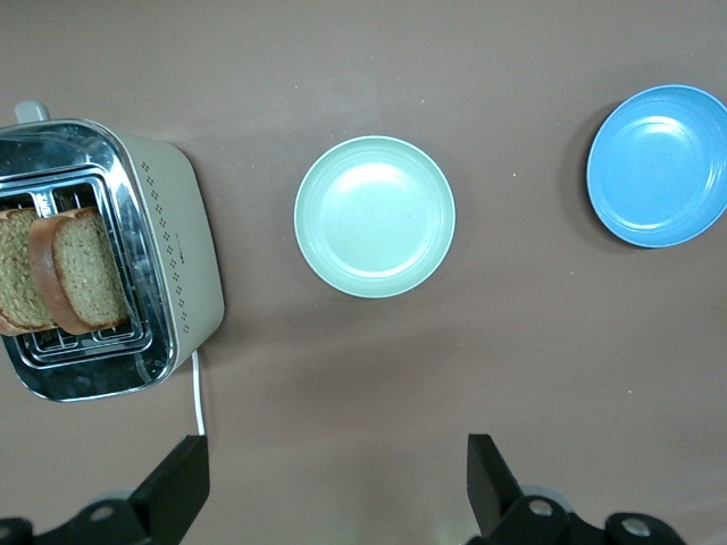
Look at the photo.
1. offset fingertips→the toaster, gripper frame, all three axes
Give it in inches. Return JSON. Use signs: + is right and up and forward.
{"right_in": -9.7, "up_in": 5.4, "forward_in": 8.4}
